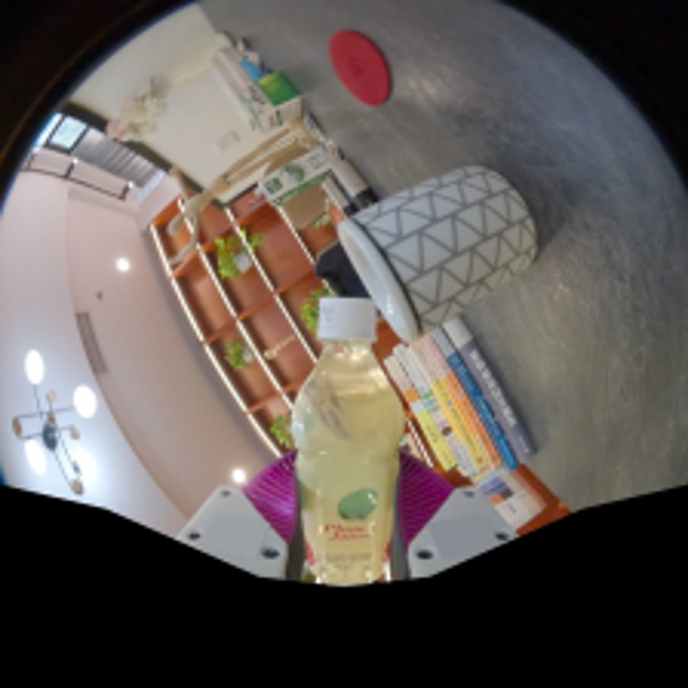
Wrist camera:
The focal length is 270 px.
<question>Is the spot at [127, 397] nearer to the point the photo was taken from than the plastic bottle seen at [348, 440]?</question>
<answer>No</answer>
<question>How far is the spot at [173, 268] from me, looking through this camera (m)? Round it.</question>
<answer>2.29m</answer>
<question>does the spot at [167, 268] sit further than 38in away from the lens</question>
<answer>Yes</answer>
